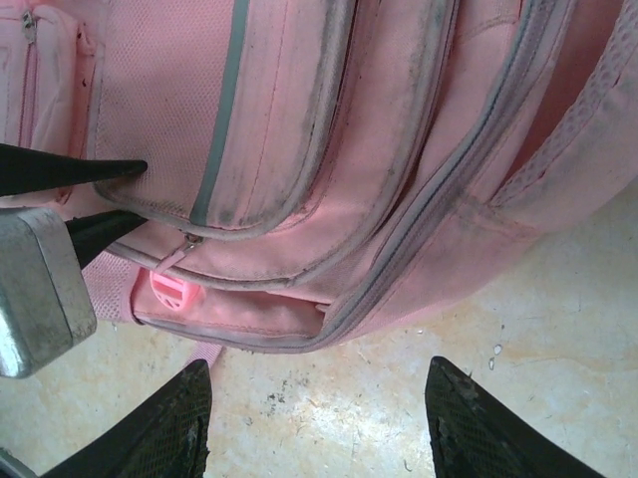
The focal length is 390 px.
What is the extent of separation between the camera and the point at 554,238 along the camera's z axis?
15.8 cm

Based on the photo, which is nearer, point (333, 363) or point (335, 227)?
point (335, 227)

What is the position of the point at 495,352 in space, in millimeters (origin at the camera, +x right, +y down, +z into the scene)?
(75, 49, 165)

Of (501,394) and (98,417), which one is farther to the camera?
(98,417)

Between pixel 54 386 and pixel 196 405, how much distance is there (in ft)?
1.174

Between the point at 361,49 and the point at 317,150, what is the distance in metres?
0.039

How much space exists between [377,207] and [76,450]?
1.170 feet

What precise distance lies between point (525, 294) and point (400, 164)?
7.9cm

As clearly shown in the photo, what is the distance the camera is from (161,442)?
71mm

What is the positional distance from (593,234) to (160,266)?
0.183 m

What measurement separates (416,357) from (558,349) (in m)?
0.059

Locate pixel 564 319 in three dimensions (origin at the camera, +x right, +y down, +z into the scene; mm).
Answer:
(97, 32, 153)

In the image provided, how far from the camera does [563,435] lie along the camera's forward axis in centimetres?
15.1

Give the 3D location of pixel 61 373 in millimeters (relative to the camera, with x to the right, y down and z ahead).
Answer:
(-236, 123, 350)

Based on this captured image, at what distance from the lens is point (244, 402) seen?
0.236 m

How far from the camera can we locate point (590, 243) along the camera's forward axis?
0.497ft

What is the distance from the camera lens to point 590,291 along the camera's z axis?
0.492 feet

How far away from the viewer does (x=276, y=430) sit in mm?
224

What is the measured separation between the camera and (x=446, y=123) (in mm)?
135

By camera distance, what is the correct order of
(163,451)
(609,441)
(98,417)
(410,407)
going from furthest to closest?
(98,417)
(410,407)
(609,441)
(163,451)

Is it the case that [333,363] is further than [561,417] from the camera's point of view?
Yes

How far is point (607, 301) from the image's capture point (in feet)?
0.481

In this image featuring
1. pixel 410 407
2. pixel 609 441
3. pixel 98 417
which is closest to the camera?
pixel 609 441
